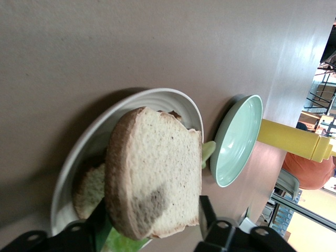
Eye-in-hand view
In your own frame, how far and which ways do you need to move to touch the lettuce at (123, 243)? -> left 3.5 cm, down 5.5 cm and forward 3.1 cm
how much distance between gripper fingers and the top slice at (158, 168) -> about 3.3 cm
